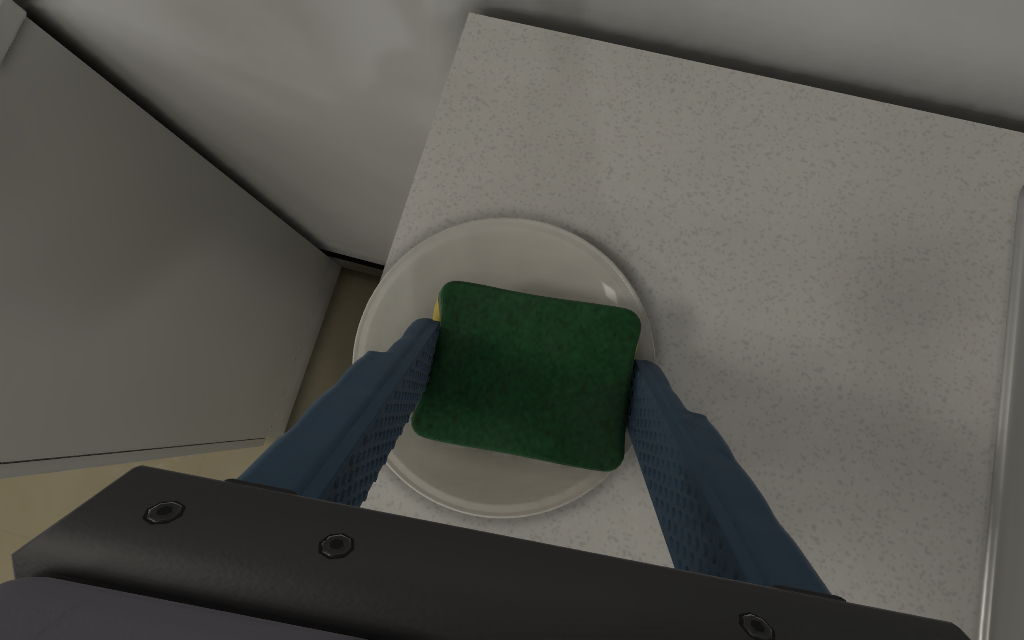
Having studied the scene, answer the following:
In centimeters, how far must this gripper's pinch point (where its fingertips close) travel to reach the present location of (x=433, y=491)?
8.1

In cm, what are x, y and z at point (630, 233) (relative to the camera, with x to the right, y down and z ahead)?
(6.6, -4.8, 27.3)

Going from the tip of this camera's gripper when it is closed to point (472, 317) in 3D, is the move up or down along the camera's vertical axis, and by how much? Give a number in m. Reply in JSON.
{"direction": "up", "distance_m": 0.020}

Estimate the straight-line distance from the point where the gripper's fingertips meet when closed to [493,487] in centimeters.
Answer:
6.9

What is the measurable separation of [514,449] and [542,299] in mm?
62

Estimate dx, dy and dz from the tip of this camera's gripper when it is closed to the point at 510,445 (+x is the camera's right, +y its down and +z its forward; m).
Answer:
(-0.009, 0.030, -0.013)

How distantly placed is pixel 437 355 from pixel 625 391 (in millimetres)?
76

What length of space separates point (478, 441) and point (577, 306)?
0.222 feet

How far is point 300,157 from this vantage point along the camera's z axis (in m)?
0.64

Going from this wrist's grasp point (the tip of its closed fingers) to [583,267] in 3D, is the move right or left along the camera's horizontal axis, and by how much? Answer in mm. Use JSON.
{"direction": "right", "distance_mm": 28}

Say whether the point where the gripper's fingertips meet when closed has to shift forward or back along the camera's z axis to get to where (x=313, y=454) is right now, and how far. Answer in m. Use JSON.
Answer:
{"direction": "back", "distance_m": 0.105}

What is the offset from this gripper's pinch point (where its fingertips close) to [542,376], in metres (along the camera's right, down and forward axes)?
(0.004, 0.004, -0.009)

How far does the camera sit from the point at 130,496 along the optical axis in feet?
0.23

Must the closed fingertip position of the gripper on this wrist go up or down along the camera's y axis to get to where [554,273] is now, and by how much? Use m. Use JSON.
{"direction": "up", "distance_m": 0.044}

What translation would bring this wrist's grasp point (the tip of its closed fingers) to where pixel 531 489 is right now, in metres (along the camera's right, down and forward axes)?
(0.001, 0.061, 0.026)

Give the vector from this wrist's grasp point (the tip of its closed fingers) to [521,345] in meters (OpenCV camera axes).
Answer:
(-0.005, -0.009, -0.006)

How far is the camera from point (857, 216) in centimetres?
27.2

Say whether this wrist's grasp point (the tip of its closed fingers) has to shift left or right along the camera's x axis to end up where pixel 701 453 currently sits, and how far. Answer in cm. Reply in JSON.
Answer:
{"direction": "right", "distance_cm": 4.3}

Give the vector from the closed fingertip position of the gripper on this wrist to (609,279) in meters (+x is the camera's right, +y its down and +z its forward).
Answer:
(0.041, -0.040, 0.042)

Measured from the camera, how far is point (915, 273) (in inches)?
10.44
